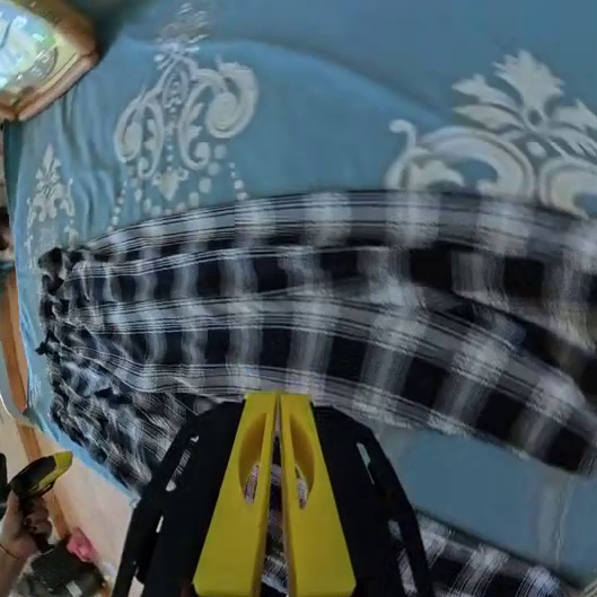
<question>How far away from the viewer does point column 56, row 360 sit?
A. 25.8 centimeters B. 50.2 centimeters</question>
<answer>B</answer>
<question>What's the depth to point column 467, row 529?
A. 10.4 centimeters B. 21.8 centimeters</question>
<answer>B</answer>
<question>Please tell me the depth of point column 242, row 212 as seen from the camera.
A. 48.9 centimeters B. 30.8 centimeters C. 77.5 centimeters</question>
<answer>B</answer>
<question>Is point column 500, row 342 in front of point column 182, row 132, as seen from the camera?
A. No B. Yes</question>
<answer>B</answer>
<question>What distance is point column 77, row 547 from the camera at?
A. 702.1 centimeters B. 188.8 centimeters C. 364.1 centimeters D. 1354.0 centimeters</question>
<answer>B</answer>
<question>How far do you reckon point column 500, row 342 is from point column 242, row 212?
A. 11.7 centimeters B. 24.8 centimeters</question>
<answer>B</answer>
